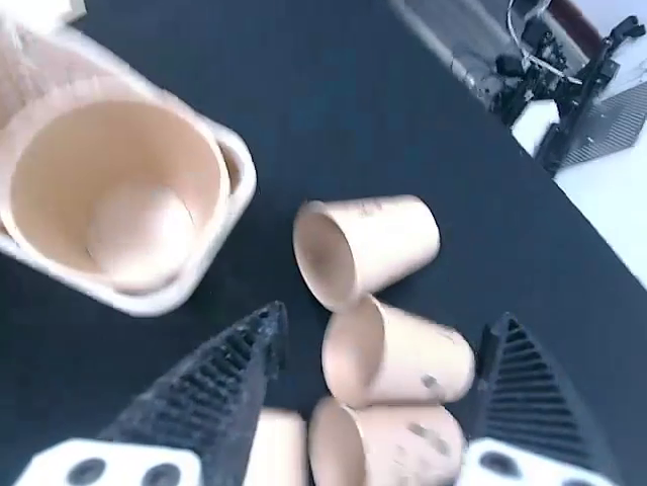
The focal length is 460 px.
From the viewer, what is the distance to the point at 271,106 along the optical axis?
0.37 meters

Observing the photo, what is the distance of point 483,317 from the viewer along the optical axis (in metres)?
0.43

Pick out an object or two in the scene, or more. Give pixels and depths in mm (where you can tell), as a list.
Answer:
- cup (117, 197): 305 mm
- basket (234, 183)

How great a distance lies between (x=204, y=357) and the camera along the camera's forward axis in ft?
0.34

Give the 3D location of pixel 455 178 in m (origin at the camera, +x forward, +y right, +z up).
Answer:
(0.434, 0.130, 0.055)

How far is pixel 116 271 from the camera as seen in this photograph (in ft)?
0.98

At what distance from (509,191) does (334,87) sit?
0.666ft

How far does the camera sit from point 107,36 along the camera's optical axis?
32.9 centimetres

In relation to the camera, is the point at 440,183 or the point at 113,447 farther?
the point at 440,183

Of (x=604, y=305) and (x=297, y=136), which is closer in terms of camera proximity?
(x=297, y=136)

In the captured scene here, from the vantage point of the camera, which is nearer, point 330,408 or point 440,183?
point 330,408

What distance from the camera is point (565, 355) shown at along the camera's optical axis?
457 millimetres

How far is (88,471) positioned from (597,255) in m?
0.54

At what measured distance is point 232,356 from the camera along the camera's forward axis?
106mm

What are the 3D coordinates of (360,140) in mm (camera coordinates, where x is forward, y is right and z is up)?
(401, 37, 85)

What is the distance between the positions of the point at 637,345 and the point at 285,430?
16.25 inches

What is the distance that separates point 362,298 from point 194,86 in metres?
0.20

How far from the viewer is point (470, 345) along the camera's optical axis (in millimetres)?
415
